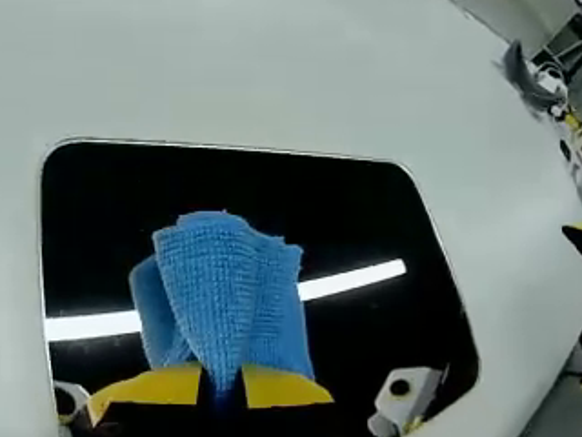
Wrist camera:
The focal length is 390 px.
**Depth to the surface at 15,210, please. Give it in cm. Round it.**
12

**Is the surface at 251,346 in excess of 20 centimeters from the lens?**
no

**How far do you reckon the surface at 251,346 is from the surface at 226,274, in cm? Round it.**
3

